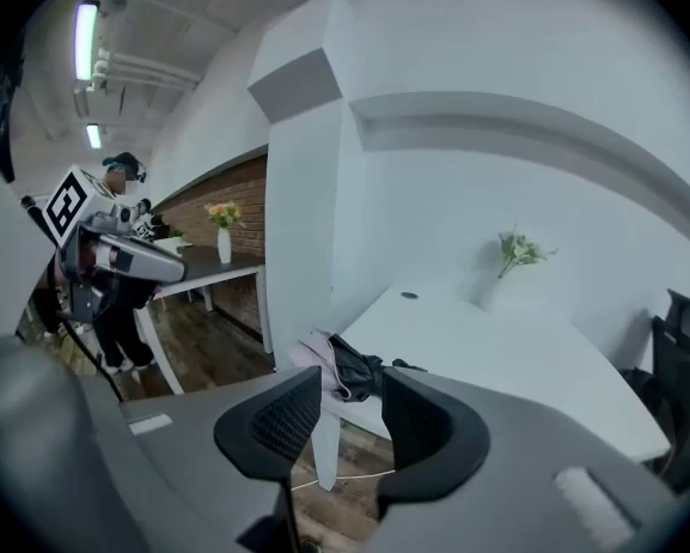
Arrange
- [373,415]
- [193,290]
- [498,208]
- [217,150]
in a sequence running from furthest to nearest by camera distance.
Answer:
[193,290], [217,150], [498,208], [373,415]

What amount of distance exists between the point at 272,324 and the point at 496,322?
103.5 centimetres

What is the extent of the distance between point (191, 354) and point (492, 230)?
2088mm

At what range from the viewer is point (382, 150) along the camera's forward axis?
66.0 cm

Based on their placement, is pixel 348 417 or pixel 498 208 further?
pixel 498 208

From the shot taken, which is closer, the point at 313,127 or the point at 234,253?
the point at 313,127

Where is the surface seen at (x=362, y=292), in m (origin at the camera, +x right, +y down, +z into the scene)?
(0.084, 0.076, 0.842)

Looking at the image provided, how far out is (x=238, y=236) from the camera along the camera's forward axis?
1.287 metres

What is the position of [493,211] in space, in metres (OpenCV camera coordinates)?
(0.529, -0.237, 0.514)

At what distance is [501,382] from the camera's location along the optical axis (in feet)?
0.789

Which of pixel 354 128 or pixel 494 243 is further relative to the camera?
pixel 354 128

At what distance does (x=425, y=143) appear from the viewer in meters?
0.574

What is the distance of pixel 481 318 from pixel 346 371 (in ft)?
1.666

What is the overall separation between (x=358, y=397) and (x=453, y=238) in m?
0.628

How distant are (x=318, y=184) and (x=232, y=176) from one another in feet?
3.540

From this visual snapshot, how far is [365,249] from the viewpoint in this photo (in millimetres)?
793

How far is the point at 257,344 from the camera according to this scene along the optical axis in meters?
1.406

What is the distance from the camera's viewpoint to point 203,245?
1601 mm

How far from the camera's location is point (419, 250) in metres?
0.679

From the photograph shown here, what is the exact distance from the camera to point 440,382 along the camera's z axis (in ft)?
0.263

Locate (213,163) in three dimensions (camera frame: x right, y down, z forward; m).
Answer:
(-1.018, -0.874, 1.088)

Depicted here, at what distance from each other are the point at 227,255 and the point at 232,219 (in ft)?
0.719

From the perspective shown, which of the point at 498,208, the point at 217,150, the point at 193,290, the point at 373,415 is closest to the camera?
the point at 373,415
